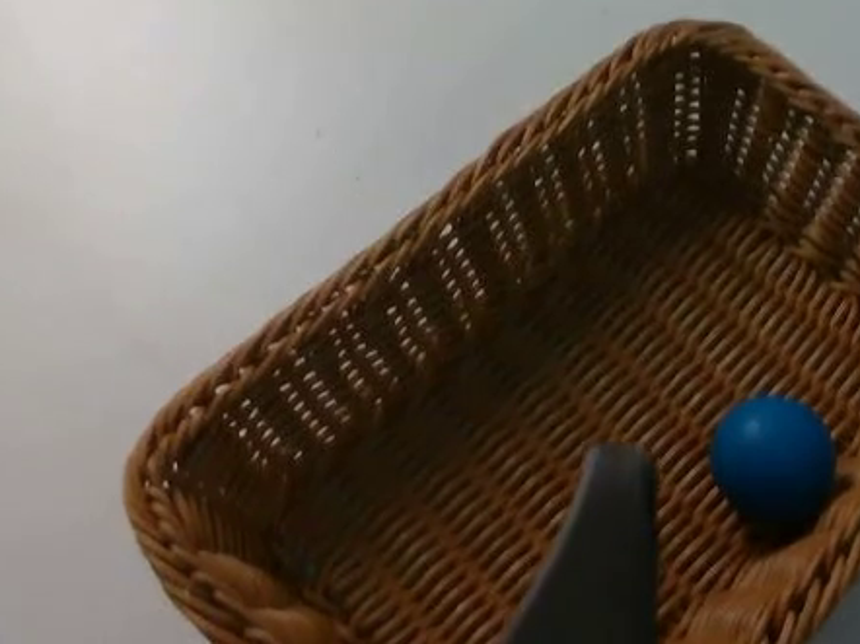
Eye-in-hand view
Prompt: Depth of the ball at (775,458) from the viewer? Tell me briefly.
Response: Seen from the camera, the ball at (775,458) lies at a depth of 41.6 cm.

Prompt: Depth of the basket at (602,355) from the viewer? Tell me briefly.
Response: Seen from the camera, the basket at (602,355) lies at a depth of 48.1 cm.

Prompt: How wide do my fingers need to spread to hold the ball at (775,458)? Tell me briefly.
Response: The width of the ball at (775,458) is 4.4 cm.

